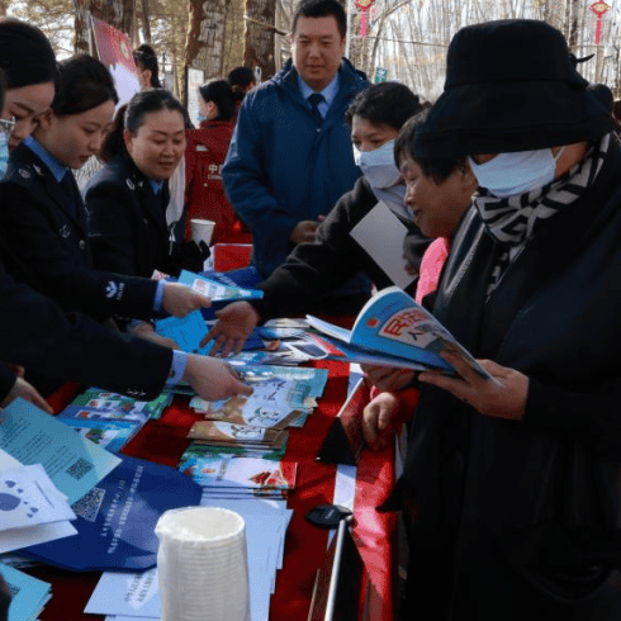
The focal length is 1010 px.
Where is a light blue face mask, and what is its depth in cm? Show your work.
Position in the image: (516, 171)
Edges: (475, 178), (556, 165)
Apparent size = √((556 - 475)² + (178 - 165)²) = 82 px
True size ≈ 13.7 cm
Distance from the camera = focal length · true size / apparent size = 1010 · 13.7 / 82 = 168.7 cm
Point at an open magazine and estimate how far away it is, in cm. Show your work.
Position in the image: (396, 336)
Edges: (307, 317), (489, 375)
Apparent size = √((489 - 307)² + (375 - 317)²) = 191 px
True size ≈ 30.7 cm
Distance from the camera = focal length · true size / apparent size = 1010 · 30.7 / 191 = 162.3 cm
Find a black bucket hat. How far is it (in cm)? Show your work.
Position in the image: (510, 94)
Edges: (431, 108), (587, 83)
Apparent size = √((587 - 431)² + (108 - 83)²) = 158 px
True size ≈ 26.1 cm
Distance from the camera = focal length · true size / apparent size = 1010 · 26.1 / 158 = 166.8 cm
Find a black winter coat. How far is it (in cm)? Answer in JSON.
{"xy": [568, 460], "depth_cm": 170.1}
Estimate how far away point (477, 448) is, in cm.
176.9
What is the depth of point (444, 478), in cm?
186.6
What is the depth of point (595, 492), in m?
1.70
